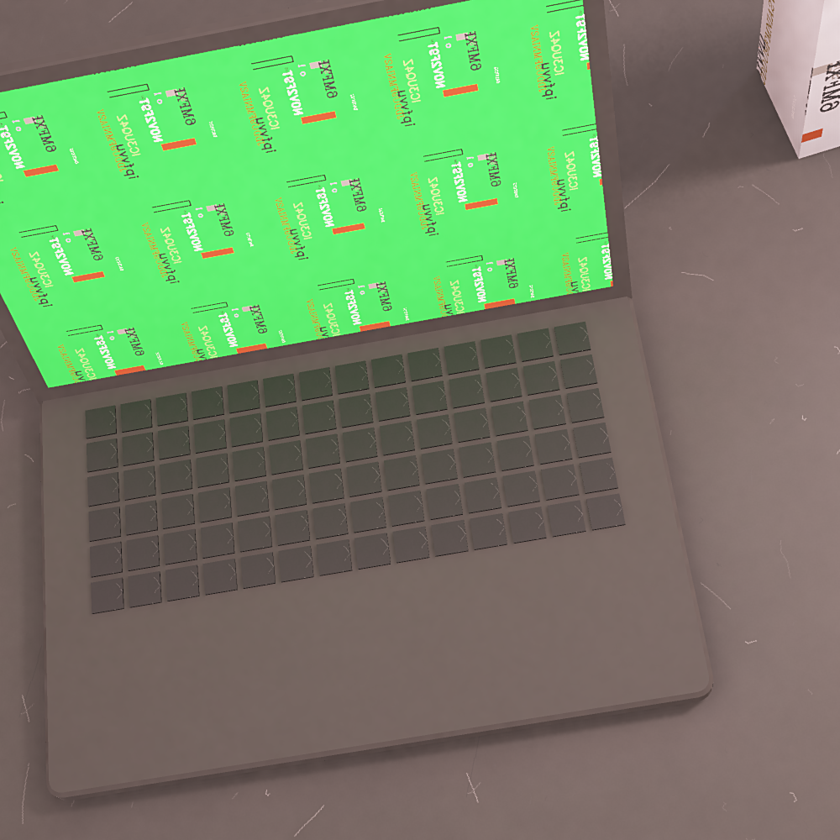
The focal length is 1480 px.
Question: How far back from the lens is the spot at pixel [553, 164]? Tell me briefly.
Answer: 69.1 cm.

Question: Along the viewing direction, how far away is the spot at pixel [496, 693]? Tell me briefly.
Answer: About 68.0 cm from the camera.

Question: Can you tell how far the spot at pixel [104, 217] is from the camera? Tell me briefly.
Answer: About 69.5 cm from the camera.

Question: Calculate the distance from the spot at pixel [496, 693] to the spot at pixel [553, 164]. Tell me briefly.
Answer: Estimated: 24.7 cm.

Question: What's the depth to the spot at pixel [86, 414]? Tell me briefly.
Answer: Its depth is about 76.9 cm.

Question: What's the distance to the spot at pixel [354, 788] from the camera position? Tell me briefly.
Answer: Depth: 68.4 cm.

